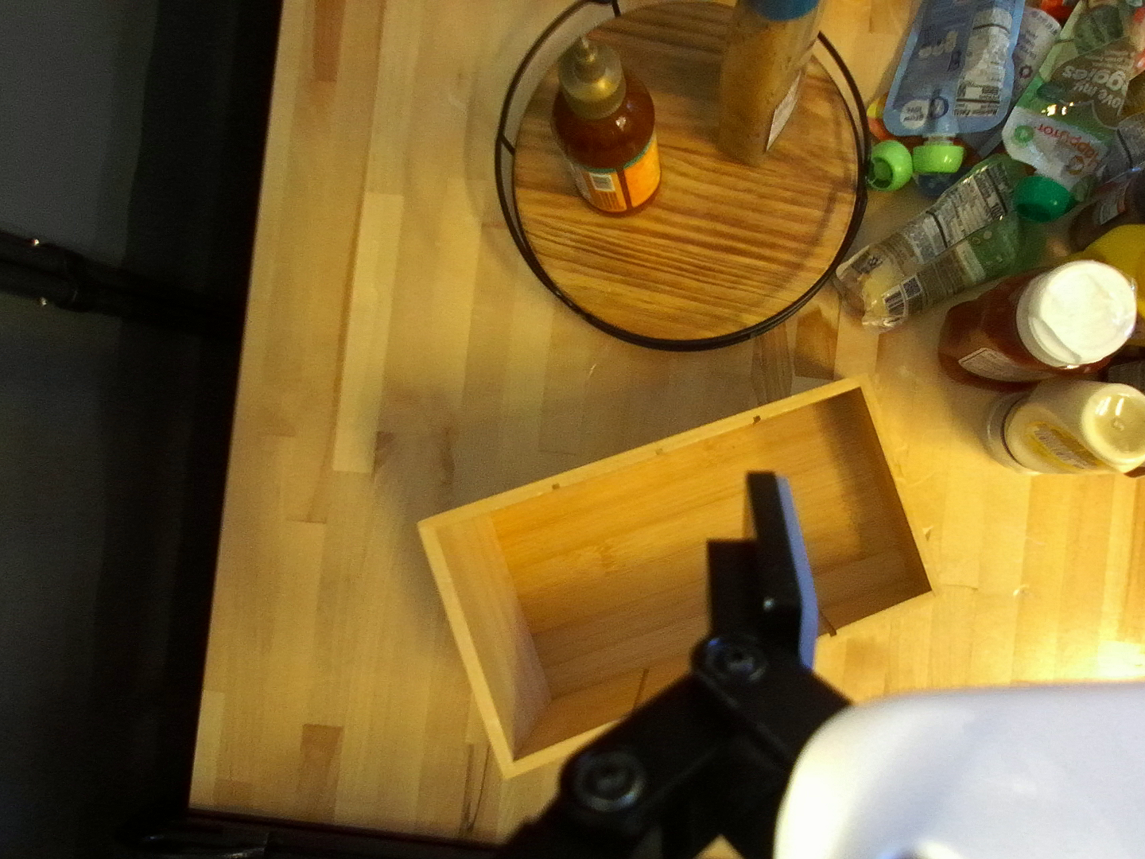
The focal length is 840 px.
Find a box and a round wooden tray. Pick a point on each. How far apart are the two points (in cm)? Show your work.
Box: at (572, 556), depth ≈ 56.2 cm
Round wooden tray: at (683, 275), depth ≈ 55.1 cm
Offset in the image plane ≈ 20.1 cm
Depth offset = 56.2 - 55.1 = 1.1 cm
Distance = sqrt(offset in the image plane^2 + depth offset^2) = sqrt(20.1^2 + 1.1^2) = 20.1 cm
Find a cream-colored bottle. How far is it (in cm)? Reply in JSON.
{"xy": [1075, 428], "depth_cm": 44.0}
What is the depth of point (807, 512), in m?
0.563
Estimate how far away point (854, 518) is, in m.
0.561
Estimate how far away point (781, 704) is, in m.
0.098
